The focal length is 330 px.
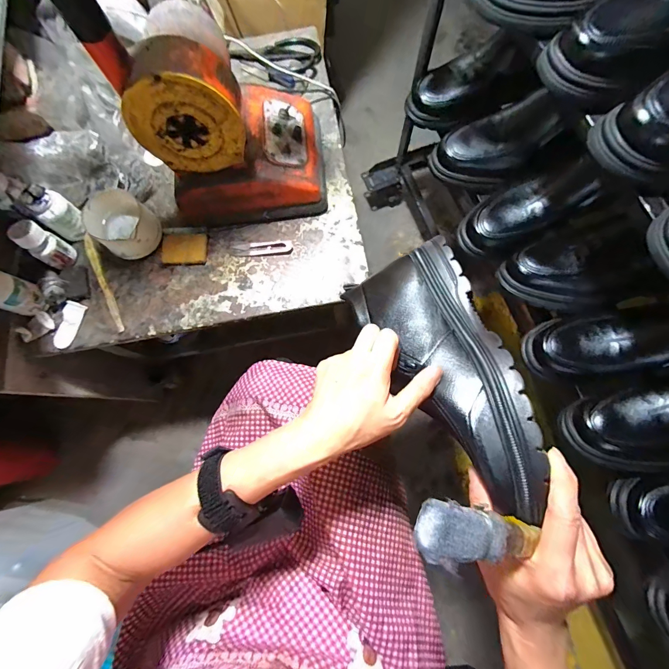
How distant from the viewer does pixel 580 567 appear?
212mm

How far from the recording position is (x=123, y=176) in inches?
21.71

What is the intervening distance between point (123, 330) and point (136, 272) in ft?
0.327

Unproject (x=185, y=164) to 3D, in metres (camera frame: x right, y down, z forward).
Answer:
(-0.202, -0.231, 0.442)

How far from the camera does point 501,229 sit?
1.639 feet

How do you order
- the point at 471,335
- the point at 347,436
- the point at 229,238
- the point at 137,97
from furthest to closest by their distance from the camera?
the point at 229,238
the point at 137,97
the point at 471,335
the point at 347,436

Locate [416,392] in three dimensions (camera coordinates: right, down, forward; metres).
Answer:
(0.068, 0.048, 0.270)

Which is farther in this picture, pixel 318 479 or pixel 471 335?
pixel 318 479

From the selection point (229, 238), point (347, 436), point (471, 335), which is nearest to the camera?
point (347, 436)

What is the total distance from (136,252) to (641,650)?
1.171 m

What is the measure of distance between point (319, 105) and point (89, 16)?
0.373 metres

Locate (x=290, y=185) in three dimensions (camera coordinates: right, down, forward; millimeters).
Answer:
(-65, -223, 490)

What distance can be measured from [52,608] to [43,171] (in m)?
0.571

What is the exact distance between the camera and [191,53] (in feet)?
1.148

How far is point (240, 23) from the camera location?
0.668 m

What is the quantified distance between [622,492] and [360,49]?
5.009 ft

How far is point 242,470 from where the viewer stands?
0.270m

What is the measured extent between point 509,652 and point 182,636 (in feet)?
1.023

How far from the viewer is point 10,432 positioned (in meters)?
0.904

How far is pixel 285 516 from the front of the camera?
0.289 m

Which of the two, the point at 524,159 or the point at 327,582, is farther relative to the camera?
the point at 524,159

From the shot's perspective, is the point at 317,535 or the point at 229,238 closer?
the point at 317,535

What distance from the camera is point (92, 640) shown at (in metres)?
0.208
